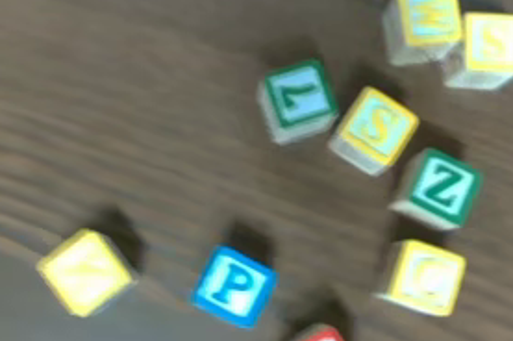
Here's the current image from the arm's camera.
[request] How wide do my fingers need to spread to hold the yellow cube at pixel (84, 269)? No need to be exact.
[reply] Just about 35 millimetres.
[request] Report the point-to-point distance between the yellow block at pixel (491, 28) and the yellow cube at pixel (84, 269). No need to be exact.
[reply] I'd say 235 millimetres.
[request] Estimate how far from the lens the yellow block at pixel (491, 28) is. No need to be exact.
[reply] The yellow block at pixel (491, 28) sits about 305 millimetres away.
